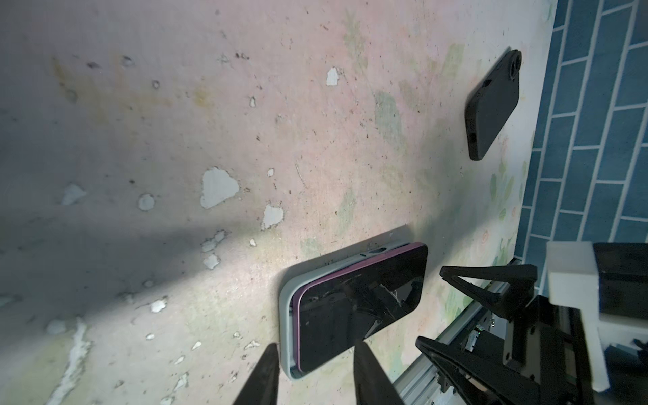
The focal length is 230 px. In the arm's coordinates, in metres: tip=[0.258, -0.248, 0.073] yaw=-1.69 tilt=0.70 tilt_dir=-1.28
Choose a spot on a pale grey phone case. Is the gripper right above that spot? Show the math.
Pale grey phone case: at (285, 316)
Going straight down, the gripper lands at: (252, 292)
Offset right in the picture ~ 0.017 m
Offset up in the picture ~ -0.018 m
Picture right, in the arm's axes = (cos(yaw), sin(yaw)) = (cos(-1.69), sin(-1.69)) = (-0.119, -0.993)
Picture up, in the arm's axes = (-sin(yaw), cos(yaw)) = (0.993, -0.119)
Move = offset right * picture right + offset up * picture up = 0.017 * (-0.119, -0.993) + (-0.018) * (0.993, -0.119) = (-0.020, -0.015) m
Target = tip + move = (0.258, -0.248) + (-0.020, -0.015) = (0.238, -0.263) m
Distance to move = sqrt((-0.020)**2 + (-0.015)**2) = 0.025 m
Lined up (within 0.02 m)? 0.025 >= 0.02, so no
